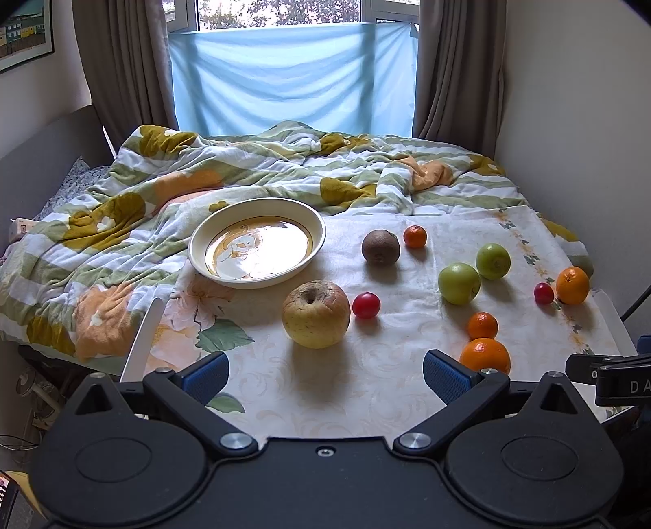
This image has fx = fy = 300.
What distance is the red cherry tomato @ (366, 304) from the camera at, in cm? Close to 33.6 centimeters.
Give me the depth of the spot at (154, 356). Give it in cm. It's about 30.2 centimeters away.
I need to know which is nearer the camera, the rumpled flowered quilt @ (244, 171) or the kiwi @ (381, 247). It's the kiwi.
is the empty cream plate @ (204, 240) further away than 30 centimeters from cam yes
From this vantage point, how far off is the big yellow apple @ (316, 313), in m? The camera is 0.282 meters from the big yellow apple @ (316, 313).
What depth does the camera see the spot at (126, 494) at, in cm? The camera is 3.7 centimeters from the spot at (126, 494).
